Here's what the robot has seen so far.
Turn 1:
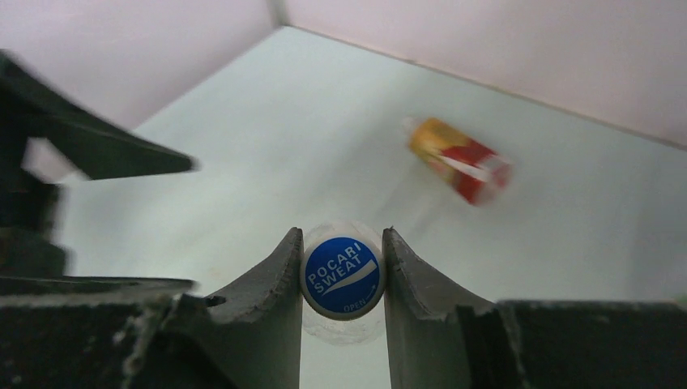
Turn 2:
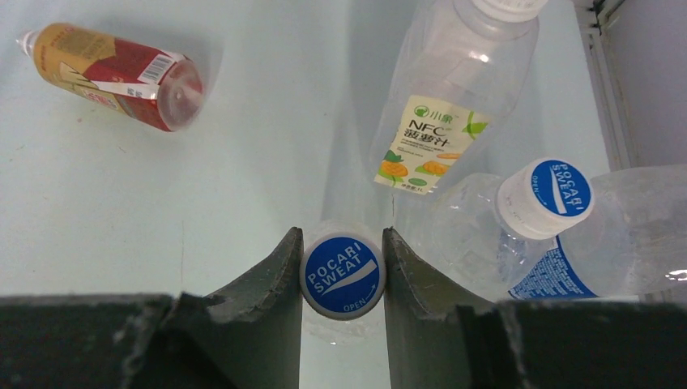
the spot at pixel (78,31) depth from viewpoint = 0.325 m
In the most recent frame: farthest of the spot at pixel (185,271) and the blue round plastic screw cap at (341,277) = the spot at pixel (185,271)
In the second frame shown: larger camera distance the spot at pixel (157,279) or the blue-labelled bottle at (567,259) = the spot at pixel (157,279)
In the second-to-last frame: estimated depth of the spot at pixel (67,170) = 0.658 m
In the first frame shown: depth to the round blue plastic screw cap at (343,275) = 0.109 m
